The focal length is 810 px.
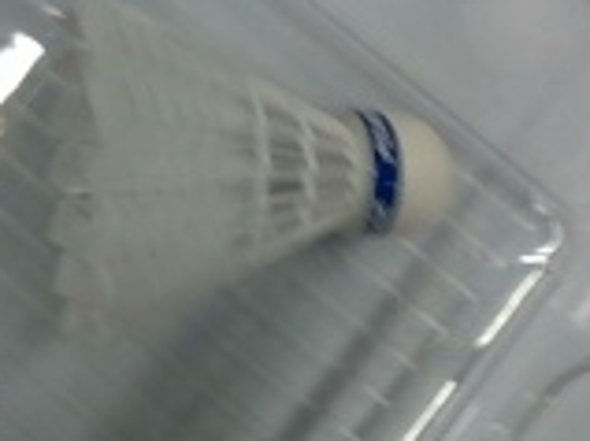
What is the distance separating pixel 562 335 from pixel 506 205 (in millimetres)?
33

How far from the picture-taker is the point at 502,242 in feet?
0.617

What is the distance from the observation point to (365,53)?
0.188m

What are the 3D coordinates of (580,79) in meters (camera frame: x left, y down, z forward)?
(-0.067, -0.033, 0.193)

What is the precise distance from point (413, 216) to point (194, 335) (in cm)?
5.5

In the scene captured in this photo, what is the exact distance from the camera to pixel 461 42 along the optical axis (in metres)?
0.191

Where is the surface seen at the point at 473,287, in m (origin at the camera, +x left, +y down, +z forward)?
(-0.041, 0.015, 0.186)

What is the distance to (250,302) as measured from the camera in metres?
0.181

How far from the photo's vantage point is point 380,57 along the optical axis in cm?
18.8

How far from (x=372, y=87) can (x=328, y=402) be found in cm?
7.3

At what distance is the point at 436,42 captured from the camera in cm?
19.0

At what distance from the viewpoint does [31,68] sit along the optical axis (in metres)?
0.180

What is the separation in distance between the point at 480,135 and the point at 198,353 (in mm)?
82

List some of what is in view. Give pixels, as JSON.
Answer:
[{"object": "white shuttlecock", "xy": [217, 168]}]

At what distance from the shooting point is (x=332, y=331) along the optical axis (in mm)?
182
